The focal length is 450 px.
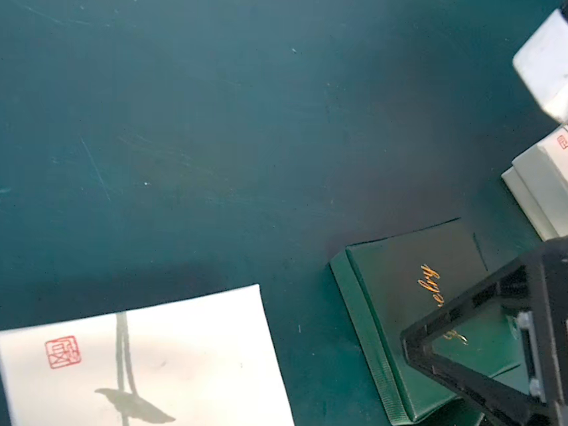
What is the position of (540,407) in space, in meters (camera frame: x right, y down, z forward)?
(0.081, 0.057, 0.127)

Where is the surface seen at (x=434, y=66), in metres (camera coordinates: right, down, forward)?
(0.104, -0.091, 0.315)

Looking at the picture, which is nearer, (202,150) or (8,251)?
(8,251)

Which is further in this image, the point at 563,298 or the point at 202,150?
the point at 202,150

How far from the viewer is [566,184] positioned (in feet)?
0.870

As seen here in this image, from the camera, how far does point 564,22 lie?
5.75 inches

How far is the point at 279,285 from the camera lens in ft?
0.691

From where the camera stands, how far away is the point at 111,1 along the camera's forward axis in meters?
0.242

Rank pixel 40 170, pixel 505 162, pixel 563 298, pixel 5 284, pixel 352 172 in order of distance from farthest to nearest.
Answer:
pixel 505 162, pixel 352 172, pixel 40 170, pixel 5 284, pixel 563 298

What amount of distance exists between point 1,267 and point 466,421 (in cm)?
20.2

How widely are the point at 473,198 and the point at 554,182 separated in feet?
0.159

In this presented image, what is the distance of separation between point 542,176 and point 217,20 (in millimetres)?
211

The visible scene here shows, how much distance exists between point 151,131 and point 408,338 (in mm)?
147

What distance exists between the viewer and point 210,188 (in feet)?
0.720

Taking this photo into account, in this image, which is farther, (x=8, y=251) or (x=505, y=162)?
(x=505, y=162)

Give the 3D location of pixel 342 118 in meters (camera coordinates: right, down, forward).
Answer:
(0.035, -0.049, 0.266)

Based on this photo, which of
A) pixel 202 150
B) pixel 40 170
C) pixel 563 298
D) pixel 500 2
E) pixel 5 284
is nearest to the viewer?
pixel 563 298

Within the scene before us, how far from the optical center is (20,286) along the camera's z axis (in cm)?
17.5

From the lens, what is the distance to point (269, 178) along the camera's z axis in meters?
0.233

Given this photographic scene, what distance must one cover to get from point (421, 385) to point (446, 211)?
112mm

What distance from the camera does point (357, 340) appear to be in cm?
21.3

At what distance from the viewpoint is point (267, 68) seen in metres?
0.261

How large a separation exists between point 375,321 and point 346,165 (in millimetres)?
90
